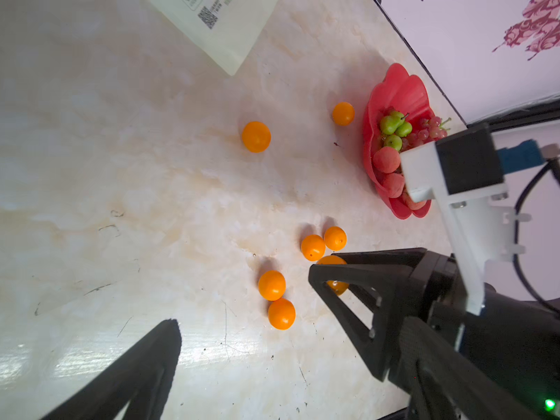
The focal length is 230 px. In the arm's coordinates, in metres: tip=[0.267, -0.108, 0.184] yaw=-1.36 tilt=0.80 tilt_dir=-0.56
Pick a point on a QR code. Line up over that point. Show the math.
QR code: at (209, 18)
Going straight down, the gripper lands at: (183, 266)
Error right in the picture ≈ 0.013 m
Error up in the picture ≈ 0.238 m
Picture right, in the arm's axes = (cos(yaw), sin(yaw)) = (cos(-1.36), sin(-1.36)) = (0.209, -0.978)
Picture up, in the arm's axes = (-sin(yaw), cos(yaw)) = (0.978, 0.209)
Move = error right × picture right + error up × picture up = 0.013 × (0.209, -0.978) + 0.238 × (0.978, 0.209) = (0.235, 0.037) m
New position = tip + move = (0.267, -0.108) + (0.235, 0.037) = (0.502, -0.071) m
Length of the move = √(0.235² + 0.037²) = 0.238 m
Already lined up (within 0.02 m)? 0.238 ≥ 0.02, so no
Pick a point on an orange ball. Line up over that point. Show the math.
Orange ball: at (281, 309)
Going straight down, the gripper lands at: (183, 266)
Error right in the picture ≈ 0.105 m
Error up in the picture ≈ -0.055 m
Picture right, in the arm's axes = (cos(yaw), sin(yaw)) = (cos(-1.36), sin(-1.36)) = (0.209, -0.978)
Picture up, in the arm's axes = (-sin(yaw), cos(yaw)) = (0.978, 0.209)
Move = error right × picture right + error up × picture up = 0.105 × (0.209, -0.978) + (-0.055) × (0.978, 0.209) = (-0.032, -0.114) m
New position = tip + move = (0.267, -0.108) + (-0.032, -0.114) = (0.235, -0.222) m
Length of the move = √((-0.032)² + (-0.114)²) = 0.118 m
Already lined up (within 0.02 m)? 0.118 ≥ 0.02, so no
